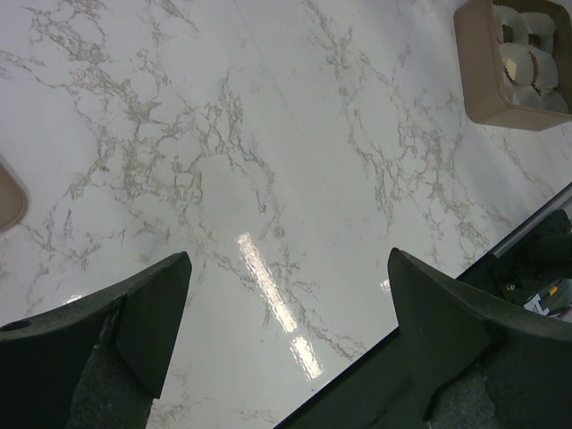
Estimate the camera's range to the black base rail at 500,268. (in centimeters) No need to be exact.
48 cm.
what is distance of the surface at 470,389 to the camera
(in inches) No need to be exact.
3 in.
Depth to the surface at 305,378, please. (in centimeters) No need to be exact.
36 cm.
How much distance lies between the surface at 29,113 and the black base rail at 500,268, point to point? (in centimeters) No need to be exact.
57 cm.
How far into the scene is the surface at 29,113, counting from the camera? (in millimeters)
299 mm.
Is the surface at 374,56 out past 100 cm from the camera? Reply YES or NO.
NO.
